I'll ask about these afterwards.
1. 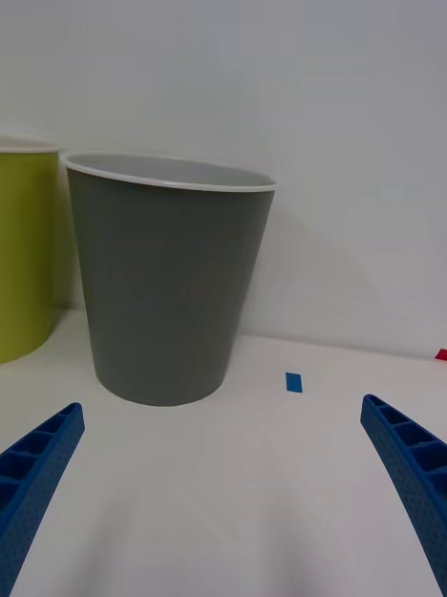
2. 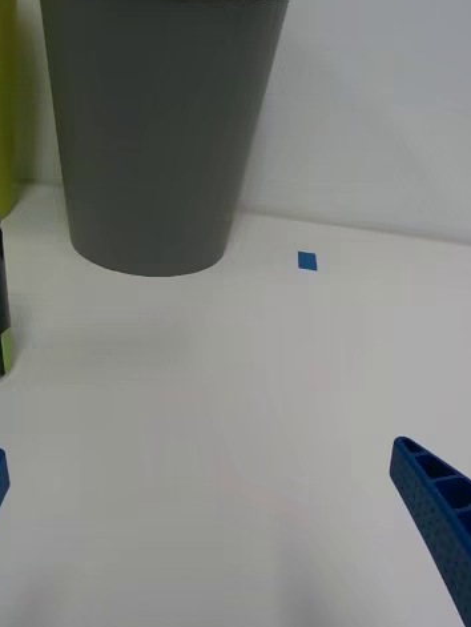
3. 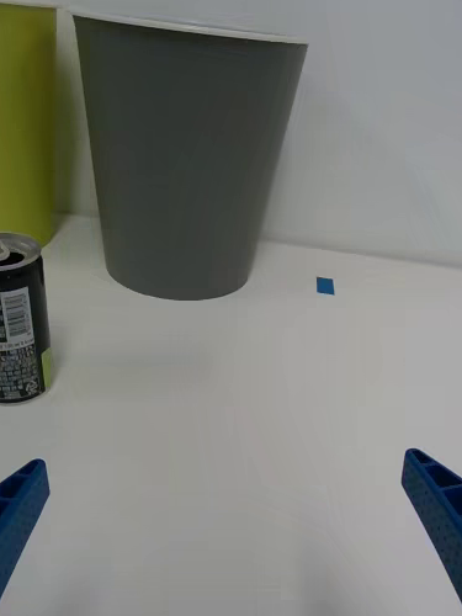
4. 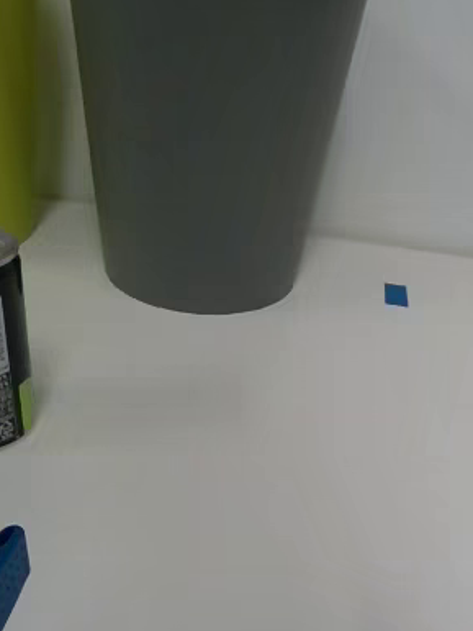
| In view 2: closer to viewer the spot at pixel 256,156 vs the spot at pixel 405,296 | The spot at pixel 405,296. |
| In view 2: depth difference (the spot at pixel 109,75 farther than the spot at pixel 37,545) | 0.122 m. |
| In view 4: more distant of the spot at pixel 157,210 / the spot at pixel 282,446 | The spot at pixel 157,210. |
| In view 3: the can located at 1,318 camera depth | 0.283 m. |
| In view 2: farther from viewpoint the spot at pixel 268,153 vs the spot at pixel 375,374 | The spot at pixel 268,153. |
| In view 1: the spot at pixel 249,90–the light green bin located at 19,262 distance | 0.317 m. |
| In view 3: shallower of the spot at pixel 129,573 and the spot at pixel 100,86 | The spot at pixel 129,573. |
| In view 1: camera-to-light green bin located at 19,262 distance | 0.380 m. |
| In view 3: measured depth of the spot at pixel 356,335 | 0.451 m. |
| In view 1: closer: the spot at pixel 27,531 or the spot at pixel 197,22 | The spot at pixel 27,531. |
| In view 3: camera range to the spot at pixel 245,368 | 0.386 m. |
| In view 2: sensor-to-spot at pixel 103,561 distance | 0.238 m. |
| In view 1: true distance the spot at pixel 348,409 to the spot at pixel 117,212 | 0.323 m. |
